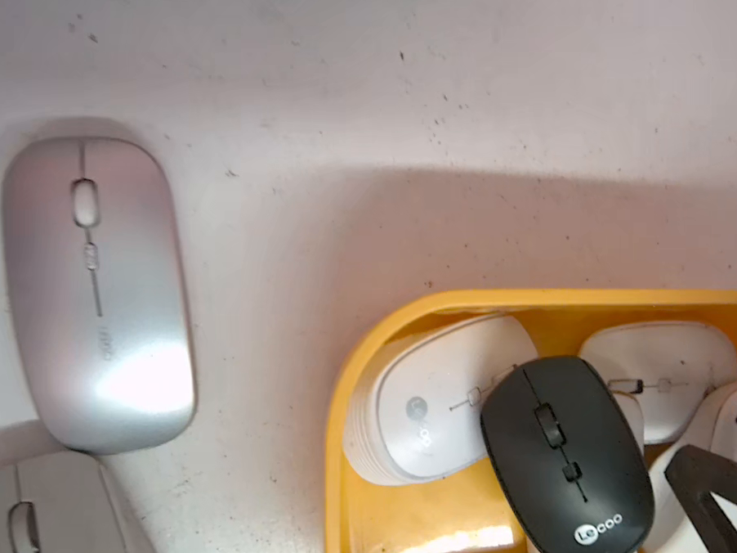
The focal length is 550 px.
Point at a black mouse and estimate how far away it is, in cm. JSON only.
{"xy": [563, 447], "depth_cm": 22.2}
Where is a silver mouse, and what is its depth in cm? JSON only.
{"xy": [94, 276], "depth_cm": 19.5}
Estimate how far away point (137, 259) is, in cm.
19.9
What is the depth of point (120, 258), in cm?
19.7
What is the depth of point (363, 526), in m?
0.258
